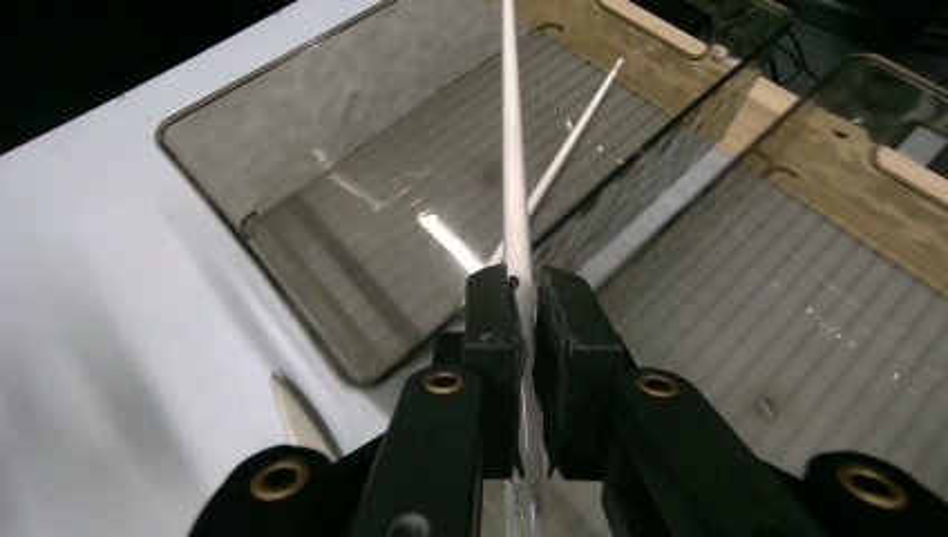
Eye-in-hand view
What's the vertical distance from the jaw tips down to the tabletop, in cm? 12.5 cm
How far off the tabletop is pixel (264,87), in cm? 6.9 cm
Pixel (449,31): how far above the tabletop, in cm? 3.6 cm
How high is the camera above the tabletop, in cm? 22.8 cm
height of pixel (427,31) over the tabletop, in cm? 4.4 cm
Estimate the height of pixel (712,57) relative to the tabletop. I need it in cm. 3.3 cm
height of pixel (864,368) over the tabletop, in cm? 0.0 cm
